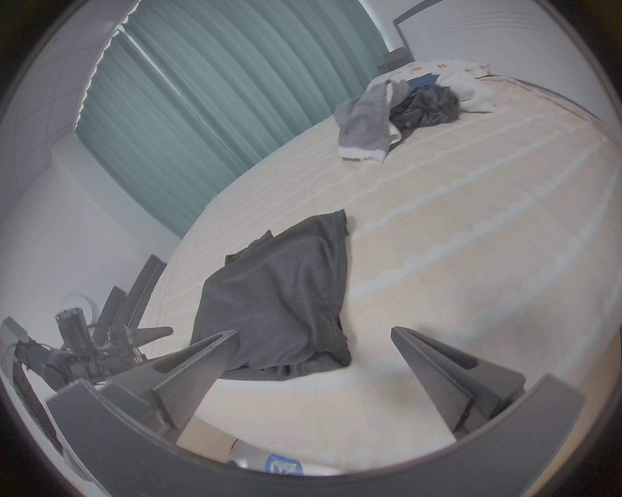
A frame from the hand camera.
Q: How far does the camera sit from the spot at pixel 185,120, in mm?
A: 1129
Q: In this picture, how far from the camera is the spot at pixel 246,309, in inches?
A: 8.3
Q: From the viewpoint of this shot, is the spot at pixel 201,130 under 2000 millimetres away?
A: yes
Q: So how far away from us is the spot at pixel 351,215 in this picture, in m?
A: 0.240
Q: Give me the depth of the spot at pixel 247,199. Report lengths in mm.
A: 627
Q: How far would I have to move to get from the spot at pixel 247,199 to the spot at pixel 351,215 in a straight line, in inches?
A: 20.3
